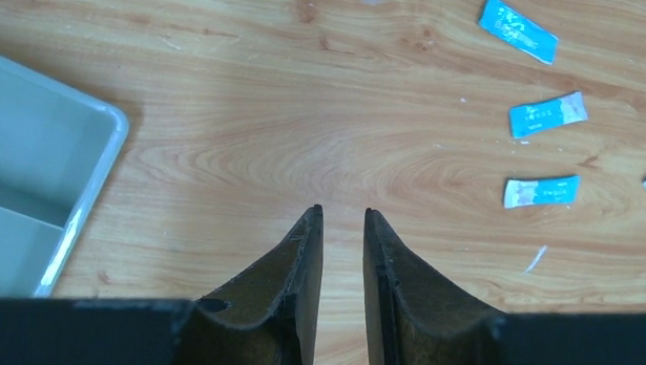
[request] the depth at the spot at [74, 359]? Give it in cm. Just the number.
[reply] 3.3
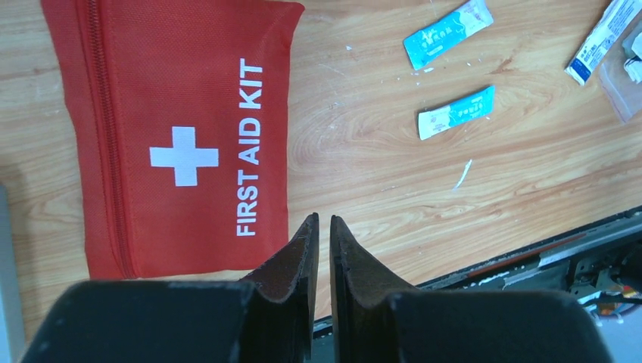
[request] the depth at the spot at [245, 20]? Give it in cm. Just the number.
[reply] 17.9
